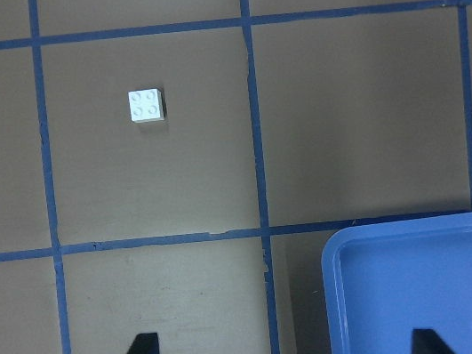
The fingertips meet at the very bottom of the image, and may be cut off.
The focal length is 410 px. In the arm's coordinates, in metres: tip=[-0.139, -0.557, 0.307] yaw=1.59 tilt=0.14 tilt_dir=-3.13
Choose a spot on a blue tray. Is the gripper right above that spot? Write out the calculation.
Blue tray: pixel (452, 275)
Going straight down, the gripper lands at: (263, 248)
Error right in the picture ≈ 0.214 m
Error up in the picture ≈ -0.034 m
Picture right, in the arm's axes = (cos(yaw), sin(yaw)) = (cos(1.59), sin(1.59)) = (-0.019, 1.000)
Picture up, in the arm's axes = (-sin(yaw), cos(yaw)) = (-1.000, -0.019)
Move = error right × picture right + error up × picture up = 0.214 × (-0.019, 1.000) + (-0.034) × (-1.000, -0.019) = (0.030, 0.215) m
New position = tip + move = (-0.139, -0.557) + (0.030, 0.215) = (-0.109, -0.342) m
Distance to move = √(0.030² + 0.215²) = 0.217 m
Lined up (within 0.02 m)? 0.217 ≥ 0.02, so no
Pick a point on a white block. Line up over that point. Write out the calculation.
White block: pixel (146, 105)
Going straight down, the gripper lands at: (263, 248)
Error right in the picture ≈ -0.126 m
Error up in the picture ≈ 0.160 m
Picture right, in the arm's axes = (cos(yaw), sin(yaw)) = (cos(1.59), sin(1.59)) = (-0.019, 1.000)
Picture up, in the arm's axes = (-sin(yaw), cos(yaw)) = (-1.000, -0.019)
Move = error right × picture right + error up × picture up = -0.126 × (-0.019, 1.000) + 0.160 × (-1.000, -0.019) = (-0.158, -0.129) m
New position = tip + move = (-0.139, -0.557) + (-0.158, -0.129) = (-0.297, -0.686) m
Distance to move = √((-0.158)² + (-0.129)²) = 0.204 m
Lined up before moving (within 0.02 m)? 0.204 ≥ 0.02, so no
